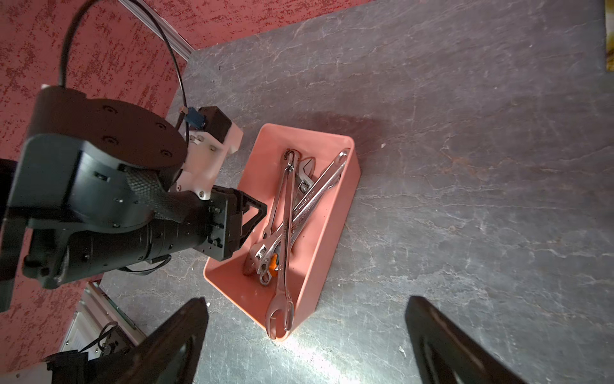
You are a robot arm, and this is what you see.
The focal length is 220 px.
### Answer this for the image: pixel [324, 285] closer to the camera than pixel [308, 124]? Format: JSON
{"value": true}

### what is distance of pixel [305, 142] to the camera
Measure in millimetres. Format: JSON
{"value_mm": 333}

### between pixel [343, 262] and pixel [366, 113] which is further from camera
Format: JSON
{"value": "pixel [366, 113]"}

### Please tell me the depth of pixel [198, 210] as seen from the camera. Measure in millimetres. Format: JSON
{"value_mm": 217}

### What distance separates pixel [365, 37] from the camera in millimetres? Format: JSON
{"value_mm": 405}

